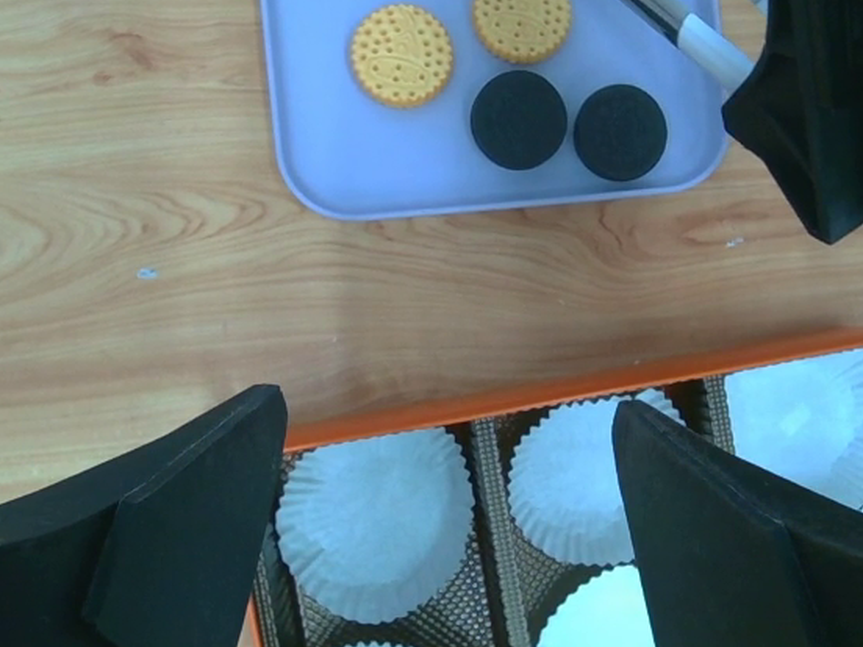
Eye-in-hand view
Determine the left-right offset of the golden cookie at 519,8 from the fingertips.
right: 0.031 metres
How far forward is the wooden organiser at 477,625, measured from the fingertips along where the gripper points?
0.010 metres
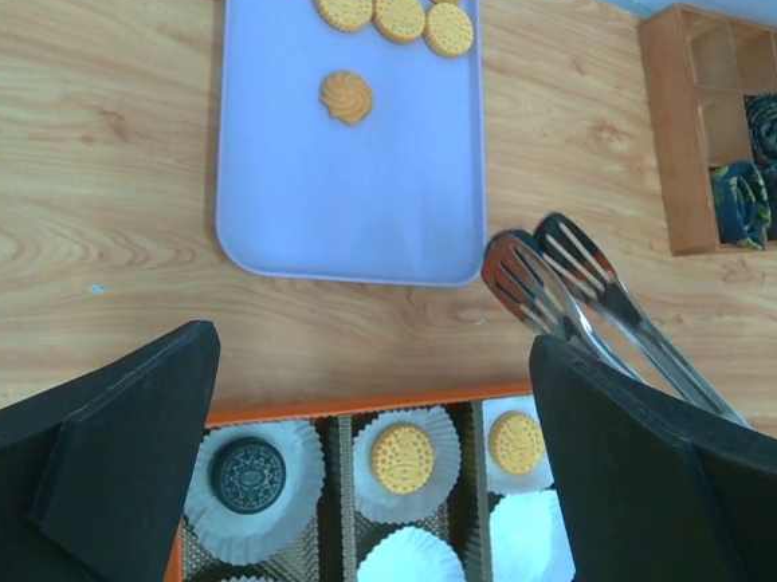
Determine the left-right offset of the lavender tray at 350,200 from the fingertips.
left: 0.020 metres
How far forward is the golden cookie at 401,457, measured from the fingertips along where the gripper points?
0.079 metres
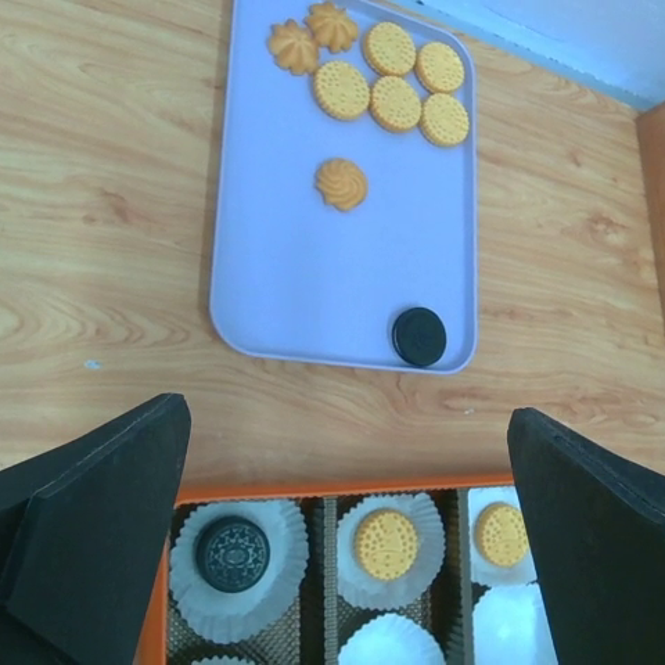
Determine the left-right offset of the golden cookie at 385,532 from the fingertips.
right: 0.027 metres
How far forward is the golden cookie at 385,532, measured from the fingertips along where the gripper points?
0.087 metres
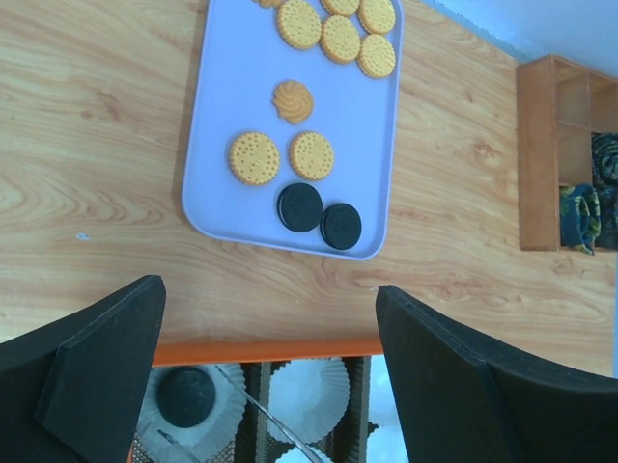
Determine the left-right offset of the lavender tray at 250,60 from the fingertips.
left: 0.021 metres
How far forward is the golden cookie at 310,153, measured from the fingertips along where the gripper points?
0.236 metres
